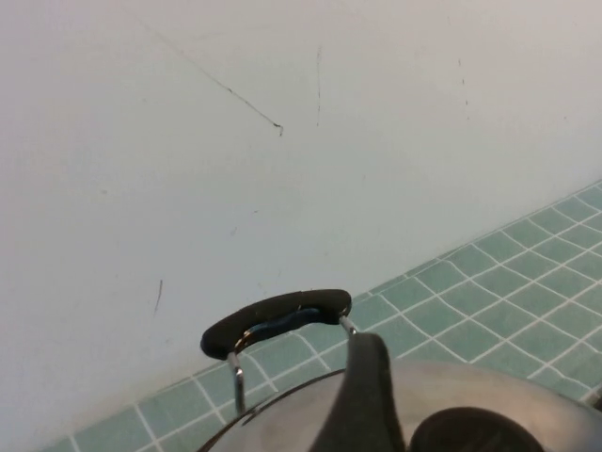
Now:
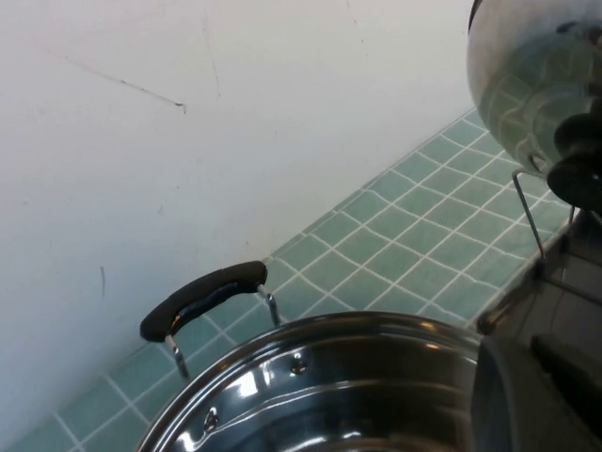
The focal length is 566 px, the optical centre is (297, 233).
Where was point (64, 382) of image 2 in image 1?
[95, 399]
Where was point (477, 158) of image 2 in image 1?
[567, 248]
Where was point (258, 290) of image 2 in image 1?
[339, 322]
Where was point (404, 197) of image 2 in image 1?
[485, 274]
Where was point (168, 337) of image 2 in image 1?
[231, 355]
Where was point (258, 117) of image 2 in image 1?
[350, 156]
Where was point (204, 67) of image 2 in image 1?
[309, 92]
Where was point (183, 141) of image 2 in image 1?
[272, 165]
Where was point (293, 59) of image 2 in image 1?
[397, 105]
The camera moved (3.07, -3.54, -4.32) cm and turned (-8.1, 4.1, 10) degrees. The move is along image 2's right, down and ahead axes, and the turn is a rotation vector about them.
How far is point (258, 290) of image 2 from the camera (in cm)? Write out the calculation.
Same point in image 1: (339, 322)
Lens distortion: small
Without the rotation = (339, 322) rotated by (8.1, -4.1, -10) degrees = (306, 236)
Parallax in y = 236 - 290 = -54 px
Pixels from centre = 236 - 233 = 3 px
Depth = (focal length * move down - pixels from centre * move ahead) / parallax = (566 * (-3.54) - 3 * (-4.32)) / (-54) = (-2003.64 - (-12.96)) / (-54) = -1990.68 / (-54) = 36.9 cm
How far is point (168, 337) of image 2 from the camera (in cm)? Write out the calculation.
Same point in image 1: (231, 355)
Lens distortion: small
Without the rotation = (231, 355) rotated by (8.1, -4.1, -10) degrees = (207, 287)
Parallax in y = 287 - 337 = -50 px
Pixels from centre = 287 - 233 = 54 px
Depth = (focal length * move down - pixels from centre * move ahead) / parallax = (566 * (-3.54) - 54 * (-4.32)) / (-50) = (-2003.64 - (-233.28)) / (-50) = -1770.36 / (-50) = 35.4 cm
